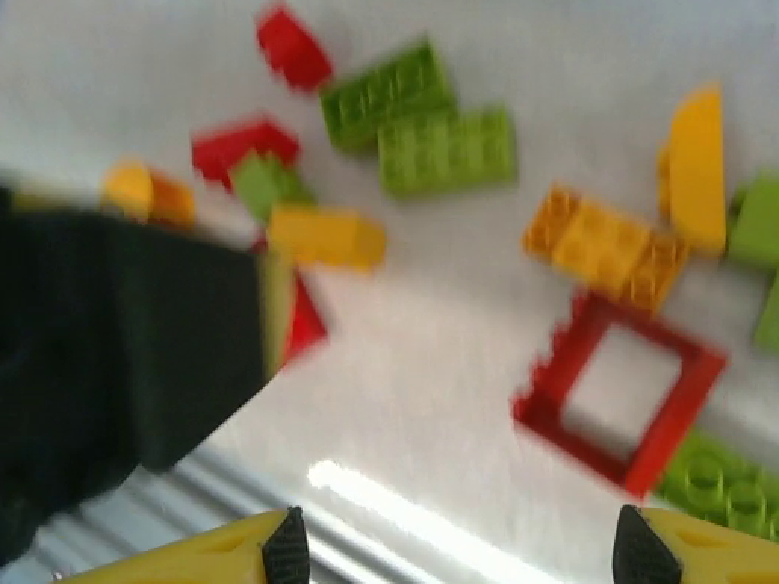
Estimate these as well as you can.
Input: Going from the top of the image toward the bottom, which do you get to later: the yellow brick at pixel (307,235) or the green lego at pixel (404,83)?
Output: The yellow brick
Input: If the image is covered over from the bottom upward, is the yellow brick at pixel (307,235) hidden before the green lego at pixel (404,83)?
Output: Yes
